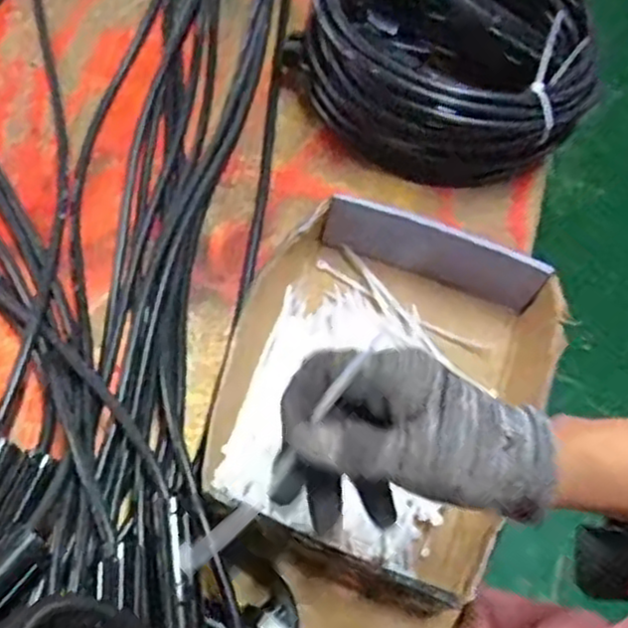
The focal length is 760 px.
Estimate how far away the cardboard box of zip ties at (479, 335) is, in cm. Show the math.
Edges: (443, 224), (320, 566)
True size ≈ 25.2 cm
Apparent size = √((443 - 320)² + (566 - 224)²) = 363 px
Distance from the camera = focal length × true size / apparent size = 760 × 25.2 / 363 = 52.8 cm
